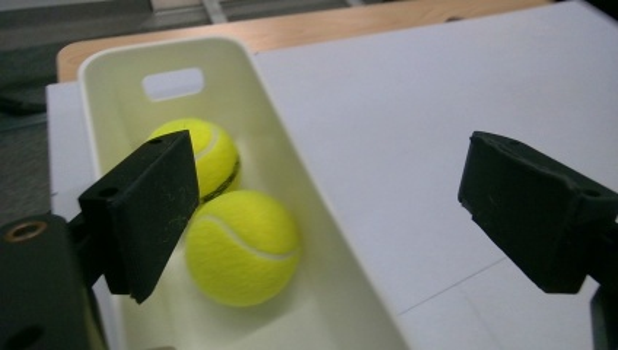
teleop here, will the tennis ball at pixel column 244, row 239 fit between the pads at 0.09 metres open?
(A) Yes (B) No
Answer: (A) Yes
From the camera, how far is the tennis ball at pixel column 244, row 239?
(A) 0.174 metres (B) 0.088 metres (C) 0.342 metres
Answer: (A) 0.174 metres
